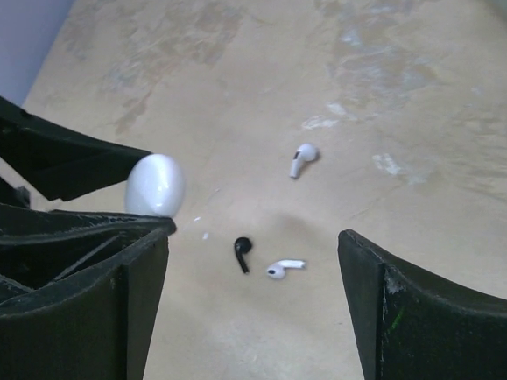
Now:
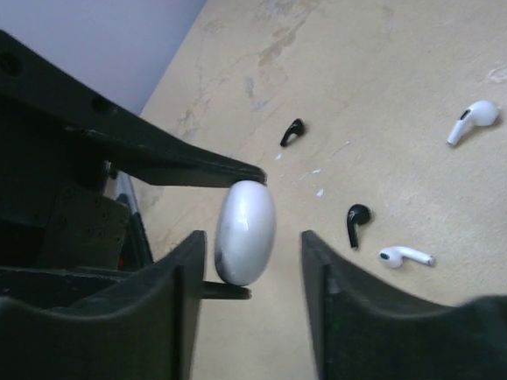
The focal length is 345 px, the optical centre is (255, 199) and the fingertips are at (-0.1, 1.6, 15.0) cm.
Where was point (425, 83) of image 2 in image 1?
[263, 135]
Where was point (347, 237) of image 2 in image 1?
[238, 266]
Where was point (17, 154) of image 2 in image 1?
out of view
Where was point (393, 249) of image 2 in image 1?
[276, 264]
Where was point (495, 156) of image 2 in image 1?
[322, 180]
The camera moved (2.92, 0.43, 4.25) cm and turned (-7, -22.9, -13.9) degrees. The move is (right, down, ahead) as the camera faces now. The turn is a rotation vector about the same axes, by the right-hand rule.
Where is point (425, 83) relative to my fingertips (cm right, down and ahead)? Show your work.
In image 1: (263, 135)
Lens distortion: small, but the point shifts too little to triangulate reliably
Depth by eye ≈ 25.5 cm
Right of the camera ≈ 12.7 cm
Down from the camera ≈ -8.7 cm
From the fingertips = (right, down, depth) - fingertips = (12.7, -8.7, 25.5) - (-0.1, 1.6, 15.0) = (12.8, -10.3, 10.5) cm
Between the fingers? no
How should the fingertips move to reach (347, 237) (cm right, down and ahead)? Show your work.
In image 1: (238, 266)
Lens distortion: small
With the camera's turn undone = (238, 266) rotated by (7, 22.9, 13.9) degrees = (367, 236)
Disparity in x = 367 - 347 = 20 px
Pixels from centre = 367 - 255 = 112 px
Depth = (focal length · move right - pixels from centre · move ahead) / disparity = (345 · 2.92 - 112 · 4.25) / 20 = (1007.4 - 476) / 20 = 531.4 / 20 = 26.6 cm
Right of the camera = (x - centre x) · depth / focal length = (347 - 255) · 26.6 / 345 = 7.1 cm
Down from the camera = (y - centre y) · depth / focal length = (237 - 199) · 26.6 / 345 = 2.9 cm
From the fingertips = (right, down, depth) - fingertips = (7.1, 2.9, 26.6) - (-0.1, 1.6, 15.0) = (7.2, 1.3, 11.6) cm
Between the fingers? no
